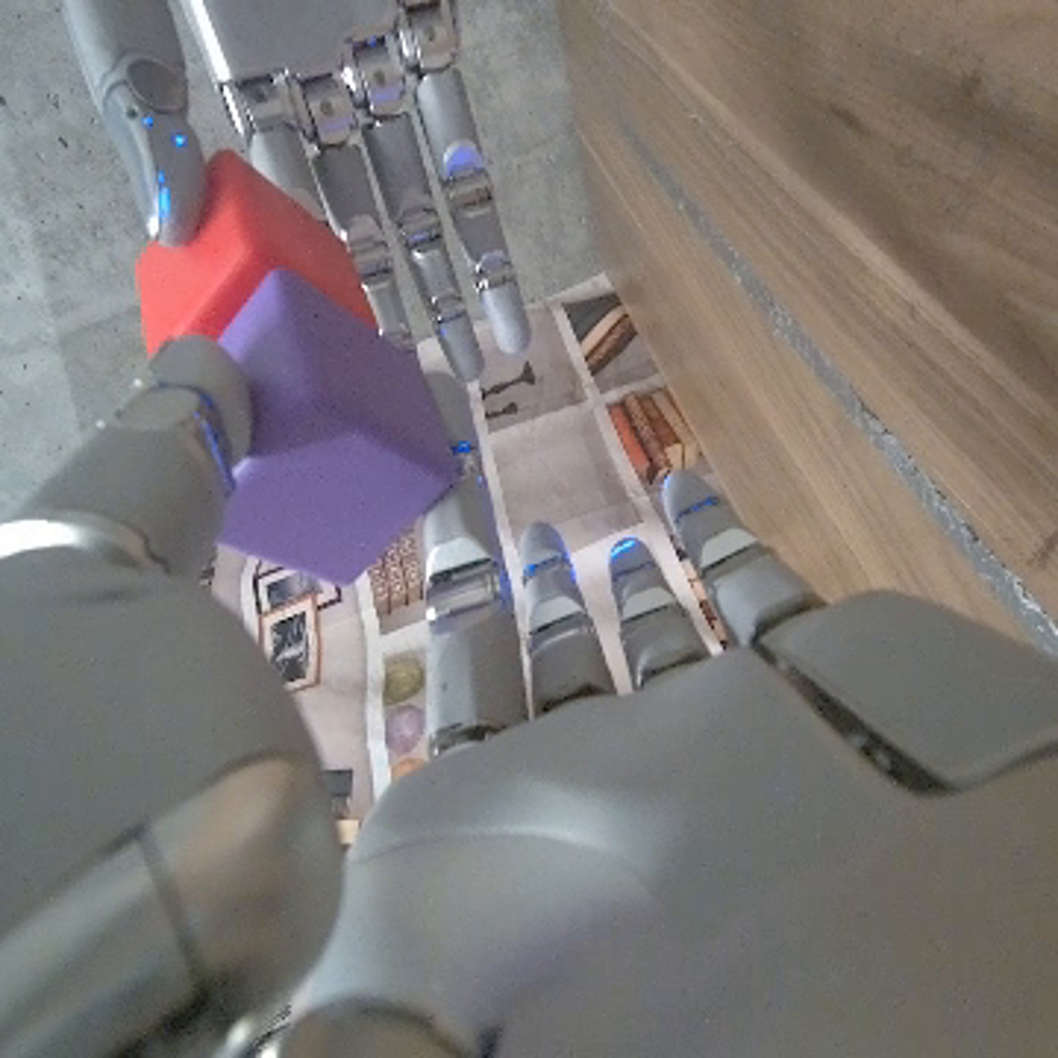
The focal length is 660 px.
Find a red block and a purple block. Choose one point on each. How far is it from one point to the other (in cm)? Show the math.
Red block: at (260, 236), depth ≈ 14.9 cm
Purple block: at (345, 471), depth ≈ 13.5 cm
Difference in the image plane ≈ 5.5 cm
Depth difference = 14.9 - 13.5 = 1.4 cm
Straight-line distance = √(difference in the image plane² + depth difference²) = √(5.5² + 1.4²) = 5.7 cm
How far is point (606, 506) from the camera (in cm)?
69.6
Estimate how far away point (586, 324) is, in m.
0.907
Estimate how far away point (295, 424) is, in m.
0.125
